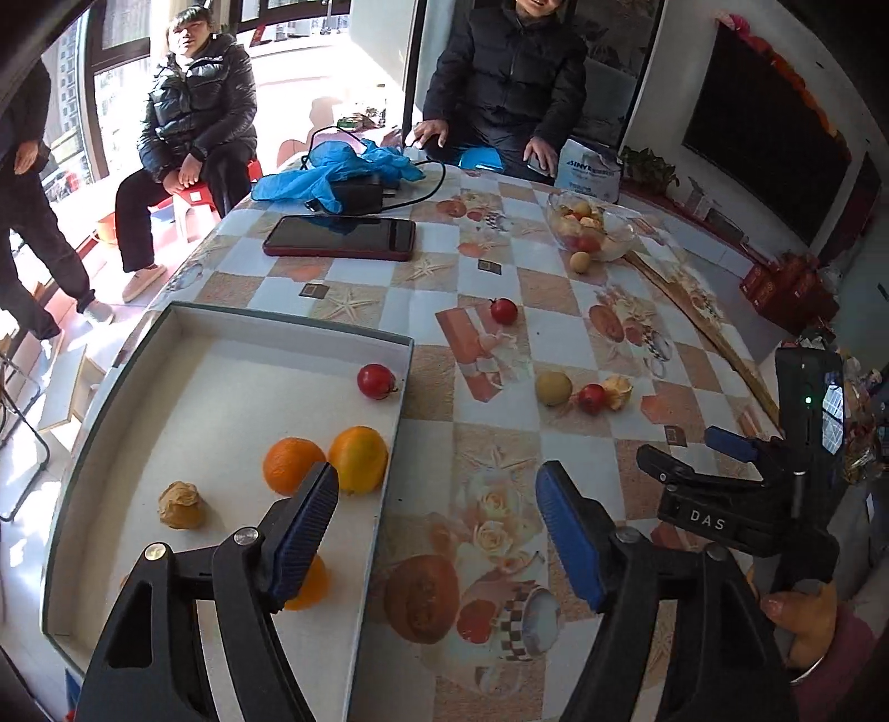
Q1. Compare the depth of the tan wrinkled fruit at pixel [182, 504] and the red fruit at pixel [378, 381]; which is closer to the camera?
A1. tan wrinkled fruit

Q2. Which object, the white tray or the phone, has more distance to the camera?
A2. phone

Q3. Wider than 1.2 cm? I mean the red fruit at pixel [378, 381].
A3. Yes.

